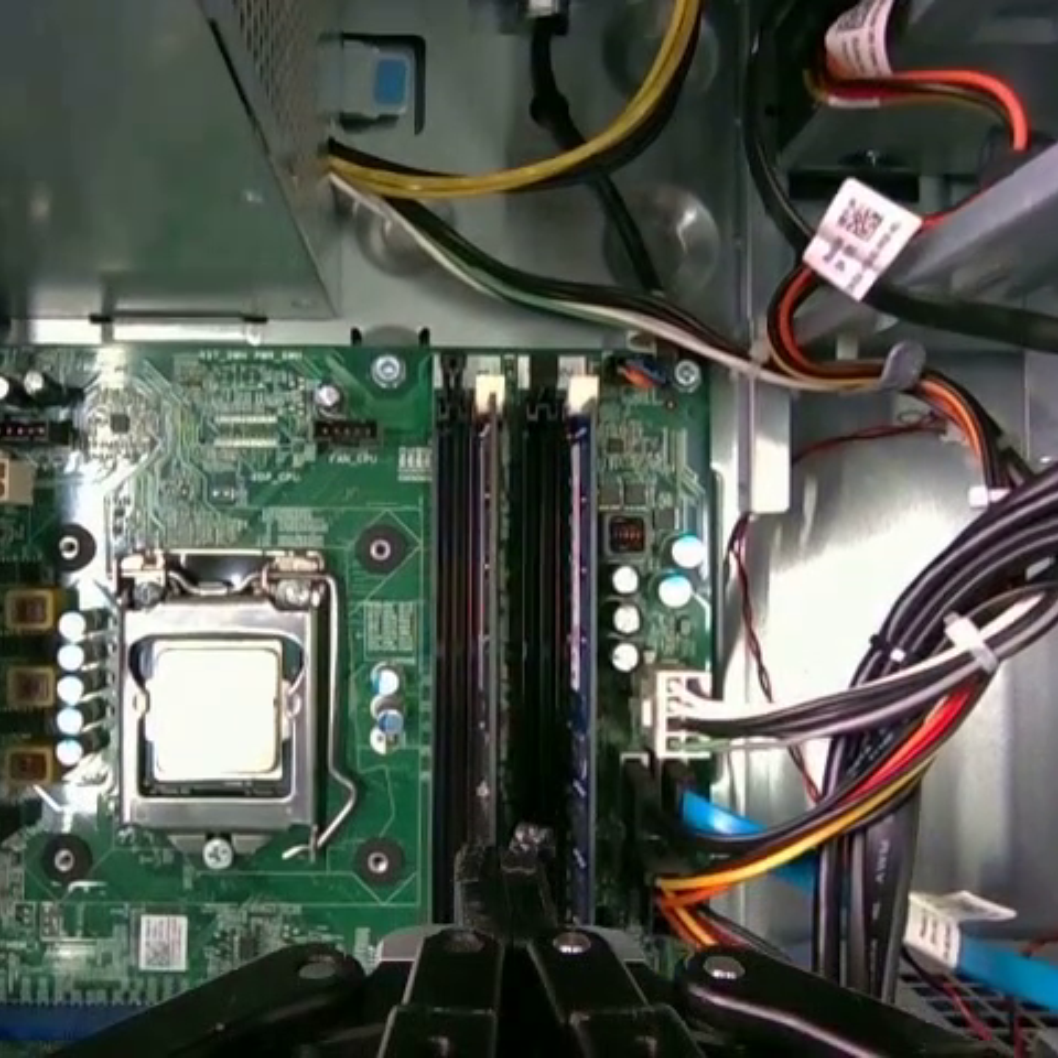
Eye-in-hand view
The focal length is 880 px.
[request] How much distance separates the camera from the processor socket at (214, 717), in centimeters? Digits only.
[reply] 20.5
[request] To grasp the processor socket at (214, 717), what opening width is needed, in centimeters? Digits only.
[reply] 3.2
